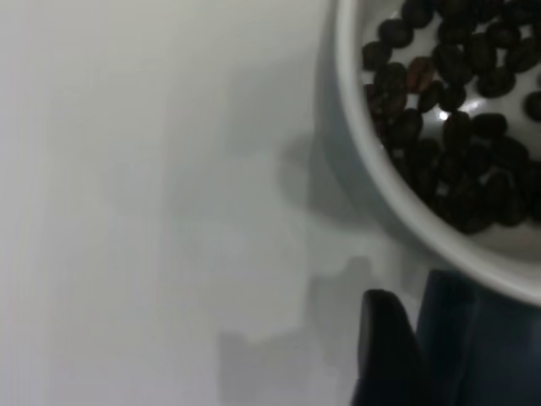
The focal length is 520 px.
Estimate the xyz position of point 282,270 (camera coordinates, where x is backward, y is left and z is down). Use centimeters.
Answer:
(-18.3, -0.2, 2.2)

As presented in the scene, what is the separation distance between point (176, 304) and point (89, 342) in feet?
0.12

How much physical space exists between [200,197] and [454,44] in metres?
0.10

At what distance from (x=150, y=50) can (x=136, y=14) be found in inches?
0.54

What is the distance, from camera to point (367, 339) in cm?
10.0

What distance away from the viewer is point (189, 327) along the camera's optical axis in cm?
18.9

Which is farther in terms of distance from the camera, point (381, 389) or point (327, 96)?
point (327, 96)

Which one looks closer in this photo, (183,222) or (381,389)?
(381,389)

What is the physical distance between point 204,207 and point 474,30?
0.357 ft

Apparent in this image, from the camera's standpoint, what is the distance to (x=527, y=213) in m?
0.17

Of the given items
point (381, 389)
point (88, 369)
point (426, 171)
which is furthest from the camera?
point (88, 369)

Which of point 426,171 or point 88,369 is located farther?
point 88,369

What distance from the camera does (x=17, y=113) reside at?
0.19 m

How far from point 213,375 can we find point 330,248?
0.208 ft

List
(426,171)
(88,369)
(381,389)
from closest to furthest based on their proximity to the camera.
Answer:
(381,389) < (426,171) < (88,369)

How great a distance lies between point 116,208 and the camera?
19.1cm

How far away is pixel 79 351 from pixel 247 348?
64 mm

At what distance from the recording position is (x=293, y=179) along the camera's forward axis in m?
0.18

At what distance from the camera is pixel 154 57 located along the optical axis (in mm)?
185

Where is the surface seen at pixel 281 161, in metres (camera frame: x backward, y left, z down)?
(-0.181, -0.002, -0.017)

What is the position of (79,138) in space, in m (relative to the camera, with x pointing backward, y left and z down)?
(-0.192, 0.072, -0.026)

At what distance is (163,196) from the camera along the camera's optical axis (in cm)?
18.7

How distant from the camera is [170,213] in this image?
187 millimetres
